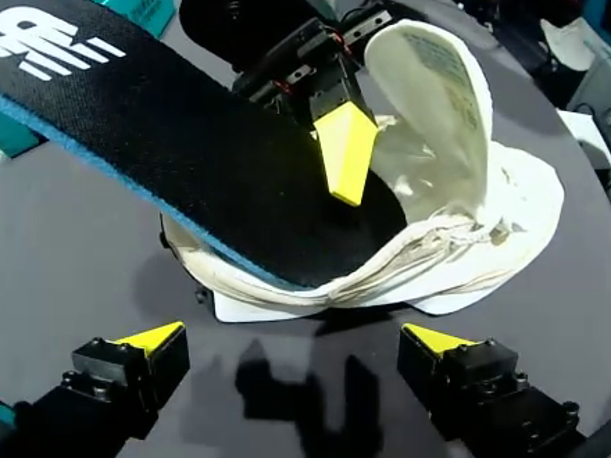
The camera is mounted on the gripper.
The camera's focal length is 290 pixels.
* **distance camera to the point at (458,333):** 7.2 inches.
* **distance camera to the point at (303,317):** 7.8 inches.
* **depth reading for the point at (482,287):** 6.8 inches.
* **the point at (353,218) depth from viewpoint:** 5.3 inches.
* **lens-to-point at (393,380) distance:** 6.9 inches.
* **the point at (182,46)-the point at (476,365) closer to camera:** The point at (476,365).
